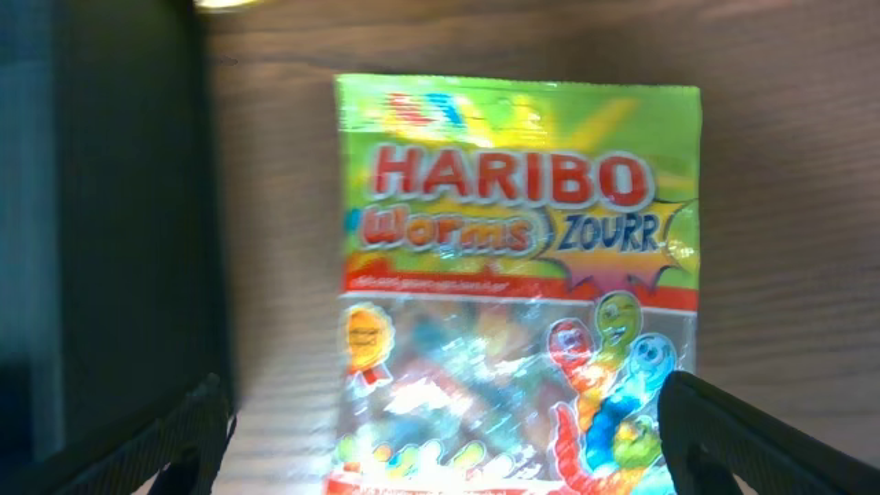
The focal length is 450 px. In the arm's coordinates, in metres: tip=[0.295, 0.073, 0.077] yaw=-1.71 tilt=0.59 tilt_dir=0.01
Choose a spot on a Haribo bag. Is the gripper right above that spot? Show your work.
Haribo bag: pixel (517, 322)
Where the gripper would land: (455, 369)
Gap right in the image ~ 0.023 m
Gap up in the image ~ 0.017 m
Image right, in the arm's axes = (cos(yaw), sin(yaw)) = (cos(-1.71), sin(-1.71)) = (-0.139, -0.990)
Image up, in the arm's axes = (-sin(yaw), cos(yaw)) = (0.990, -0.139)
Move = gap right * image right + gap up * image up = 0.023 * (-0.139, -0.990) + 0.017 * (0.990, -0.139) = (0.014, -0.025) m
New position = tip + move = (0.295, 0.073) + (0.014, -0.025) = (0.309, 0.048) m
Distance to move = sqrt(0.014**2 + (-0.025)**2) = 0.029 m
Lined up (within 0.02 m)? 0.029 >= 0.02, so no
